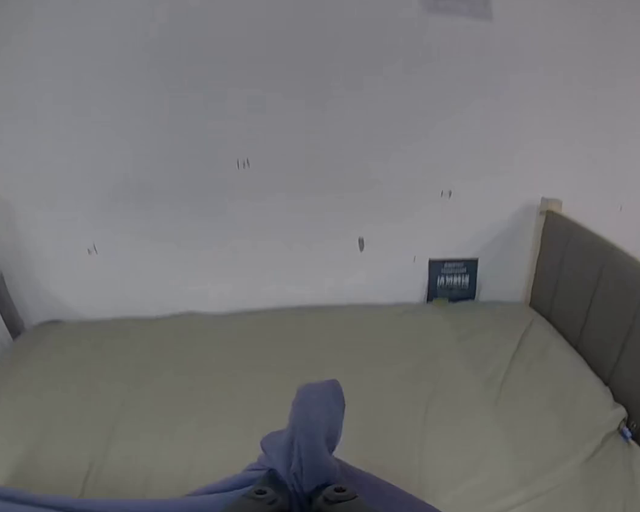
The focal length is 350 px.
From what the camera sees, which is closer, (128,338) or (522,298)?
(128,338)

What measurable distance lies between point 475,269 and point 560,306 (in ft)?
1.311

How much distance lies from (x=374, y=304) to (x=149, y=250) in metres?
0.804

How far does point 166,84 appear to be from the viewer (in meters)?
0.926

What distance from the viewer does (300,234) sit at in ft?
3.617

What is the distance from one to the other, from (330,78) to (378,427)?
923mm

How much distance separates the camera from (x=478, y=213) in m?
1.088

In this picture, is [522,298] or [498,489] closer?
[498,489]

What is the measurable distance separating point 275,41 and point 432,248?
31.93 inches

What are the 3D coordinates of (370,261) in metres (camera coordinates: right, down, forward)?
(0.166, 0.016, 1.140)

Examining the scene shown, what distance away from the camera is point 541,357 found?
2.377ft

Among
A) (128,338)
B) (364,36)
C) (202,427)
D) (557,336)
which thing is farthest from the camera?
(128,338)

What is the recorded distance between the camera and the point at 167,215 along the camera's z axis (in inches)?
41.88

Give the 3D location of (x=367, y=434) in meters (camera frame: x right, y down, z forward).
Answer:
(0.094, 0.335, 0.591)

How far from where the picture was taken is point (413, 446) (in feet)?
1.806

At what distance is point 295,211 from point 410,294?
486 mm

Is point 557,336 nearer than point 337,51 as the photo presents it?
Yes

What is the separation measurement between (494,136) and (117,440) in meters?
1.341

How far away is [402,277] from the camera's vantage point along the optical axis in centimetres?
116.1

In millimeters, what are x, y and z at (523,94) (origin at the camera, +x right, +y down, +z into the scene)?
(656, -562, 952)

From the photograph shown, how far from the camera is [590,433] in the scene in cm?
47.4

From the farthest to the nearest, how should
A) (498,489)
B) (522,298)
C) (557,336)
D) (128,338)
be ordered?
(522,298), (128,338), (557,336), (498,489)

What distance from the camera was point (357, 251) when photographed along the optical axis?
1127mm
